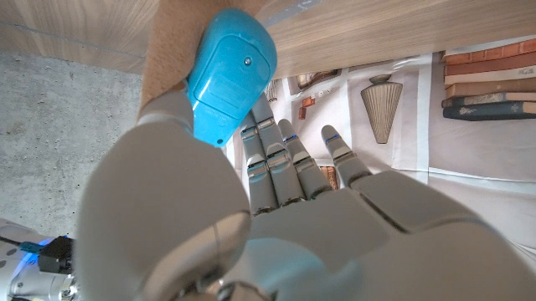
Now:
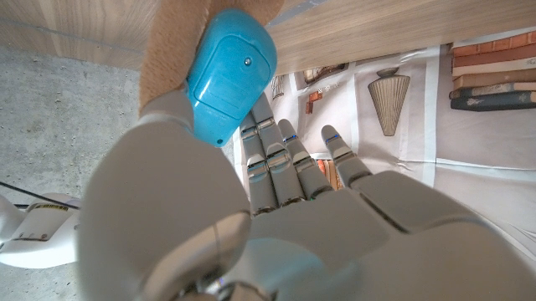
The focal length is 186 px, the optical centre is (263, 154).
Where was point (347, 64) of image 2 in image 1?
[340, 70]
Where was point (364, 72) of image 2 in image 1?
[357, 78]
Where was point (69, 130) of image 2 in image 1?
[53, 132]
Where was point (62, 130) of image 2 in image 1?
[45, 133]
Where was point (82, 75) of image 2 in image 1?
[68, 76]
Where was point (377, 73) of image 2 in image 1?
[370, 80]
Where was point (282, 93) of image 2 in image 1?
[275, 98]
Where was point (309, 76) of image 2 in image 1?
[302, 81]
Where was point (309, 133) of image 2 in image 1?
[303, 138]
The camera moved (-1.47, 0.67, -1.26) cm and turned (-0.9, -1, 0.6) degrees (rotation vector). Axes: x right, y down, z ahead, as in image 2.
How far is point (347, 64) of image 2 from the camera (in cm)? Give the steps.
Same point in image 1: (340, 70)
Lens distortion: small, but non-square pixels can throw off triangulation
Depth by eye ≈ 46.8 cm
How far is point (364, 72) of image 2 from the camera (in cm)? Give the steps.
Same point in image 1: (357, 78)
Lens distortion: small, but non-square pixels can throw off triangulation
Depth by eye ≈ 43.3 cm
